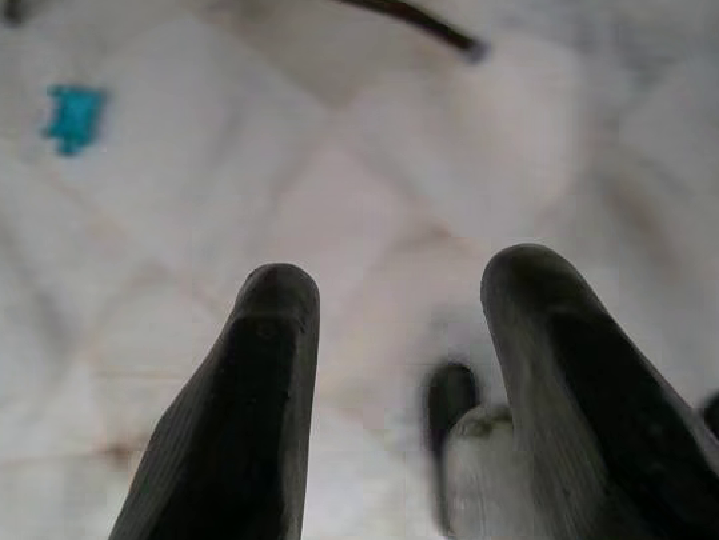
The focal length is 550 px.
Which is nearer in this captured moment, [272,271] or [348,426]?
[272,271]

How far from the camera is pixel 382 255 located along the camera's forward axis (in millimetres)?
646

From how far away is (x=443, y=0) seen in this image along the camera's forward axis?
2.339 feet

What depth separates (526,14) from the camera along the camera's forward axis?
0.73 m

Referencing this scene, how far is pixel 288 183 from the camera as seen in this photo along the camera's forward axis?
26.78 inches

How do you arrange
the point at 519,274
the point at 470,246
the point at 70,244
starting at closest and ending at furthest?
the point at 519,274, the point at 470,246, the point at 70,244

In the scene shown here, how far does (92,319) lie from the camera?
70.4 cm

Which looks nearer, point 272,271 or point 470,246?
point 272,271

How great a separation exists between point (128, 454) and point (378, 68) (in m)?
0.57

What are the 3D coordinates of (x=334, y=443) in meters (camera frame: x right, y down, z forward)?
(-0.029, 0.199, 0.641)

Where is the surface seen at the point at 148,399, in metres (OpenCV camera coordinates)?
(-0.256, 0.157, 0.680)

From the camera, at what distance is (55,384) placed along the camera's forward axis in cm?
70.9

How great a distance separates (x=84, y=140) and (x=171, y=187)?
0.14 metres

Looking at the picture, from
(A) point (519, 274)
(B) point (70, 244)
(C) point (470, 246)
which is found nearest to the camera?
(A) point (519, 274)

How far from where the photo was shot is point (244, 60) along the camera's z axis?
2.350 feet

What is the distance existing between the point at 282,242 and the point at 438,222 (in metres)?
0.19

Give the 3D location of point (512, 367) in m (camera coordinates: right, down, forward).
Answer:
(0.024, 0.015, 0.087)

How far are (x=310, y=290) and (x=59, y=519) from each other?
0.76 metres

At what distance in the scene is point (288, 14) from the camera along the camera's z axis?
0.72 meters

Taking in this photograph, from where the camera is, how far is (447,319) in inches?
24.72

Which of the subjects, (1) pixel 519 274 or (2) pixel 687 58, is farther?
(2) pixel 687 58

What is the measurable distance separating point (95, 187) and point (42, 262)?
12.1 centimetres

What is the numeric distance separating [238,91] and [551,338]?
0.71 m
